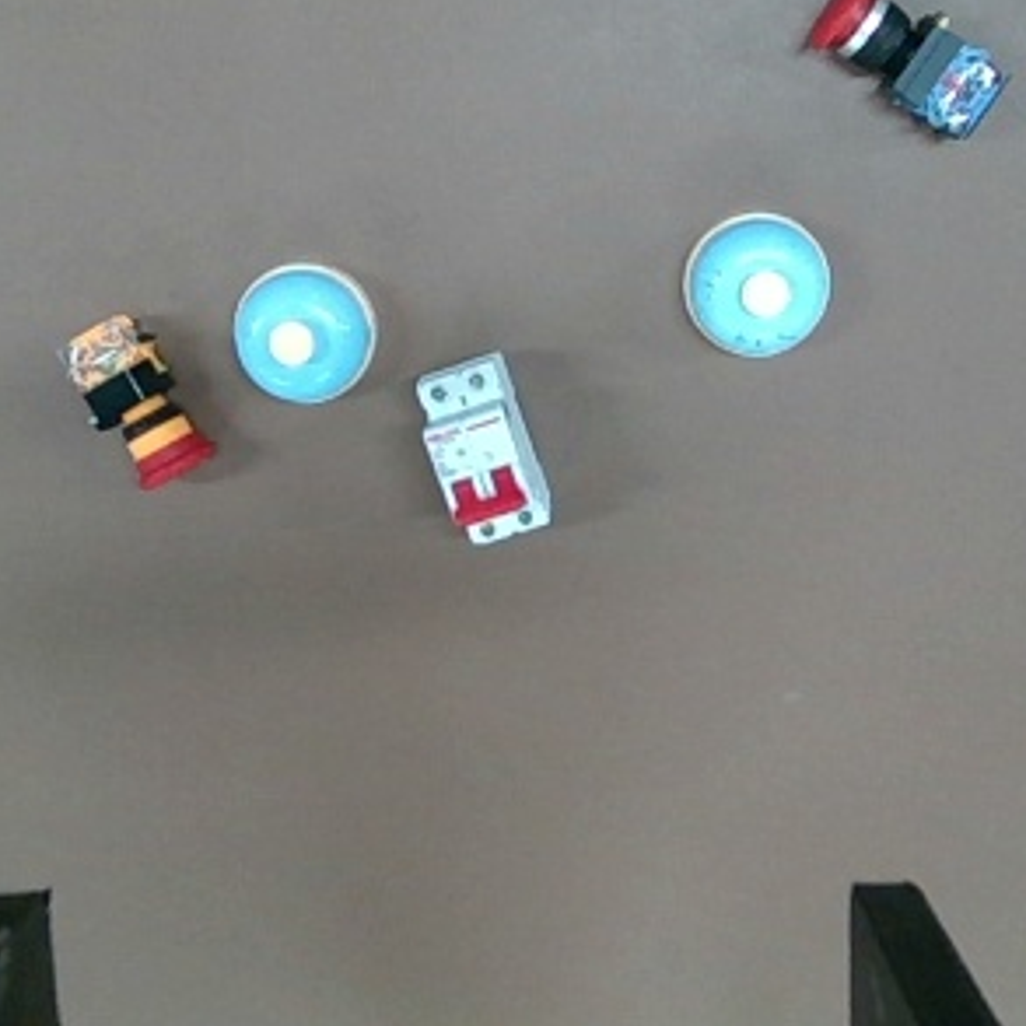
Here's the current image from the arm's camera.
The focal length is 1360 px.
Operator: Which way should the glossy light-blue dome-shaped bell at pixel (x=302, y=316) slide to reach the nearer side edge of the photo, left or right?
(1) left
(2) right
Robot: (1)
Operator: Suppose the white breaker-like block at pixel (x=488, y=474) leans over sideways onto the glossy light-blue dome-shaped bell. Which side of the white breaker-like block at pixel (x=488, y=474) should be propped, right or left, camera's view?
(1) left
(2) right
Robot: (1)
